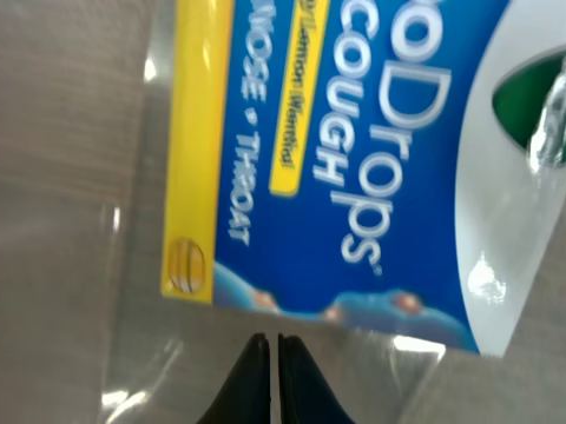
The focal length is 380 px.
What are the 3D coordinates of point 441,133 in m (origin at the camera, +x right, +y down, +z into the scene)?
(0.027, -0.013, 0.065)

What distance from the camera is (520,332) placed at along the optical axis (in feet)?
0.402

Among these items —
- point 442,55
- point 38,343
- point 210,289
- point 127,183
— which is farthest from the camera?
point 38,343

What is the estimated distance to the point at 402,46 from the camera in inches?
2.37

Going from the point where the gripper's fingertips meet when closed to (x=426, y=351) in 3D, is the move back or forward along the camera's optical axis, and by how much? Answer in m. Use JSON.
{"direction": "forward", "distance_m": 0.033}

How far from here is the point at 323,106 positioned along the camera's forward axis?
6.6 cm

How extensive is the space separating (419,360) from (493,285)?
0.202 feet

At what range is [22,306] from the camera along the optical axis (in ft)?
0.440

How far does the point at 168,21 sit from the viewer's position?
0.100 metres

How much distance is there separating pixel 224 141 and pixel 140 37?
0.053 meters

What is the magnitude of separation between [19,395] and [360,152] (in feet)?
0.538

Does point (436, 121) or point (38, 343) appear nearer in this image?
point (436, 121)

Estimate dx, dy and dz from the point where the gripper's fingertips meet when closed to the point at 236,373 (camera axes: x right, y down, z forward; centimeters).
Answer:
(-0.8, -0.5, -2.5)

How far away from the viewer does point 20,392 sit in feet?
0.485

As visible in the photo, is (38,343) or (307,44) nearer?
(307,44)

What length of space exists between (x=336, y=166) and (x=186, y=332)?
3.58 inches

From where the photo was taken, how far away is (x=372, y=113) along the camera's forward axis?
6.5 cm

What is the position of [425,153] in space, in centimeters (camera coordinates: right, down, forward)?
(2.5, -1.0, 6.7)

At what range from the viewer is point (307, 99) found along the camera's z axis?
6.6cm

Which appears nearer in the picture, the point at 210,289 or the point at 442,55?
the point at 442,55

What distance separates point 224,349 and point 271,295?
59mm

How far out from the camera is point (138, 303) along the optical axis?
13.0 cm

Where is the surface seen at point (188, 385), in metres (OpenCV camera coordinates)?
(-0.035, 0.064, 0.140)

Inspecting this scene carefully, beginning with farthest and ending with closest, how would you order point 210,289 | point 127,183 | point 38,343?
point 38,343
point 127,183
point 210,289

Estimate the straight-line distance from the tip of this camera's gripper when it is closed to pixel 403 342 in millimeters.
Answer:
53

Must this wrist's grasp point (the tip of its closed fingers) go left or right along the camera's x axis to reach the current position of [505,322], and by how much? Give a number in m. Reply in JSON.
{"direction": "right", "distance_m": 0.049}

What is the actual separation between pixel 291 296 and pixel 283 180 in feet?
0.090
